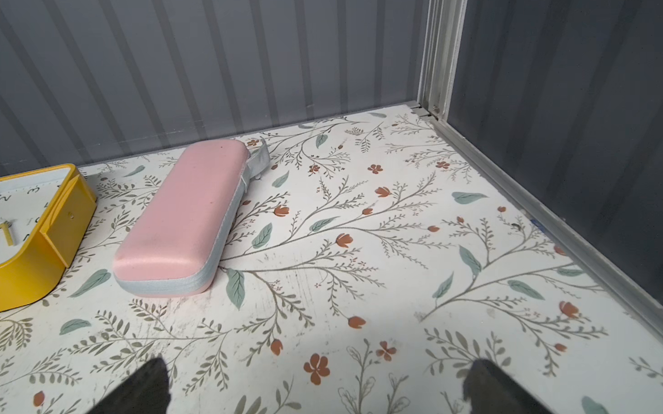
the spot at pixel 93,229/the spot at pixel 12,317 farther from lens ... spot at pixel 93,229
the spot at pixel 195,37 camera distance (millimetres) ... 375
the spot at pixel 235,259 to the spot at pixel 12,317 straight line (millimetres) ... 176
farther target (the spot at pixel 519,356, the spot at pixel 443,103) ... spot at pixel 443,103
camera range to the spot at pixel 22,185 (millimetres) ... 316
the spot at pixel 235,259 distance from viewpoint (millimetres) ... 270
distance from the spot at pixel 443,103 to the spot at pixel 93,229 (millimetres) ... 492
